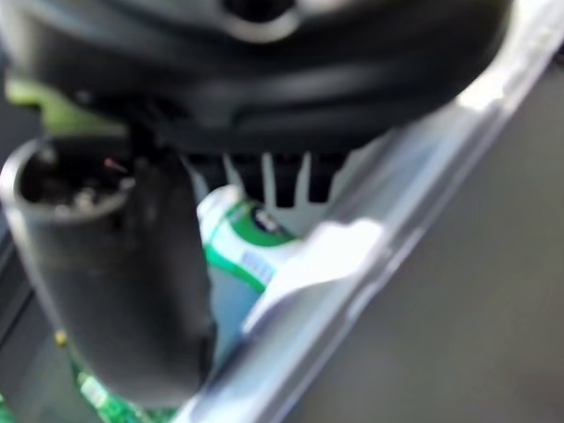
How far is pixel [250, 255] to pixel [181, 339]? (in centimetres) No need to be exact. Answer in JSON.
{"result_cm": 6}
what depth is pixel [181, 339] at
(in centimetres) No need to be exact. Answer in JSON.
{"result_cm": 8}
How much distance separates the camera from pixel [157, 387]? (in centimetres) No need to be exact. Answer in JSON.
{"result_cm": 8}
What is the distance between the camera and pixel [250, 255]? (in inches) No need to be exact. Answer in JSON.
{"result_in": 5}
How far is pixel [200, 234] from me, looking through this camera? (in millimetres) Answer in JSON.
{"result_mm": 76}
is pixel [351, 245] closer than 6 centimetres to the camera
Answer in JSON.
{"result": false}
